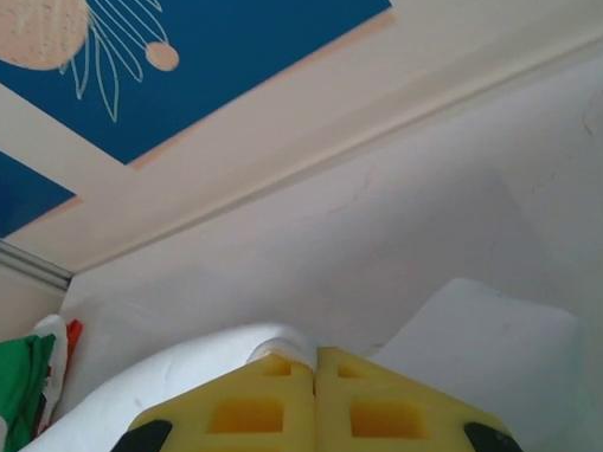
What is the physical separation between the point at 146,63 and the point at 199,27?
0.266 ft

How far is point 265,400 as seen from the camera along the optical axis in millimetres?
73

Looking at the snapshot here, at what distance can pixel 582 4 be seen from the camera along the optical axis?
403mm

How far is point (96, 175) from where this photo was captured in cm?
66.8

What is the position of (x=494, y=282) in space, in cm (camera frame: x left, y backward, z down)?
(-15.4, -37.0, 4.5)

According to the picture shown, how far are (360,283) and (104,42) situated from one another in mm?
361

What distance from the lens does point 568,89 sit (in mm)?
411

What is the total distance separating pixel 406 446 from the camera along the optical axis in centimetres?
6.0

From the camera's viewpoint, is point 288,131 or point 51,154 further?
point 51,154

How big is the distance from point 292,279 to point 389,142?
0.622 ft

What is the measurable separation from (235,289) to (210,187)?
0.174m

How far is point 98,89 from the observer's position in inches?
20.94

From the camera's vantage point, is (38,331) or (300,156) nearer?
(300,156)

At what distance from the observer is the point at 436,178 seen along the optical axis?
0.457 meters

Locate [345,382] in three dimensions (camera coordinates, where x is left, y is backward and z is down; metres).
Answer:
(-0.007, -0.077, 0.025)

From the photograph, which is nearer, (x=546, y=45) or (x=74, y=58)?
(x=546, y=45)

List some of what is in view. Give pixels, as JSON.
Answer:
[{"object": "shirt", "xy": [147, 399]}]

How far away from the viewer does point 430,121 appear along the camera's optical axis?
1.646 ft
